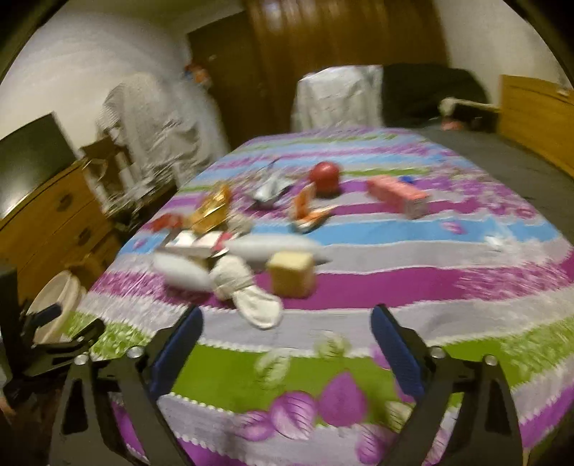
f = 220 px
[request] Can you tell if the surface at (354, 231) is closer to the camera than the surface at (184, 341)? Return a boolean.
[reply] false
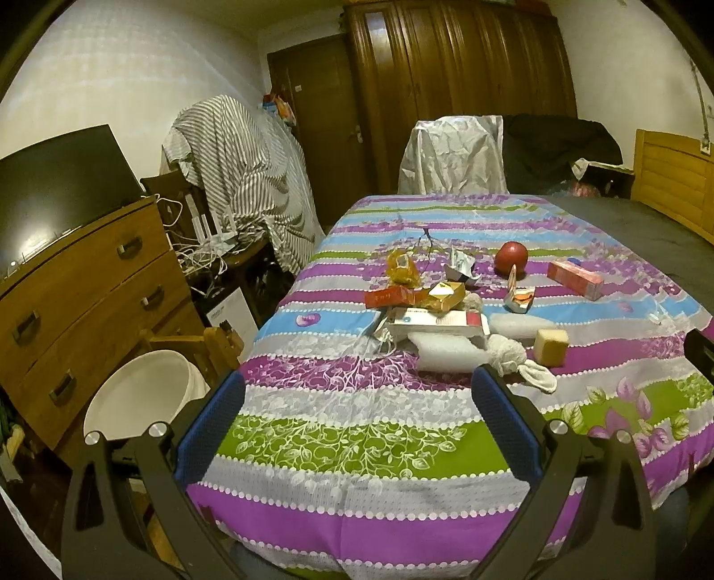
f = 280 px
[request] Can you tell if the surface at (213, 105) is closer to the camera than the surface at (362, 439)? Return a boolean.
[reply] false
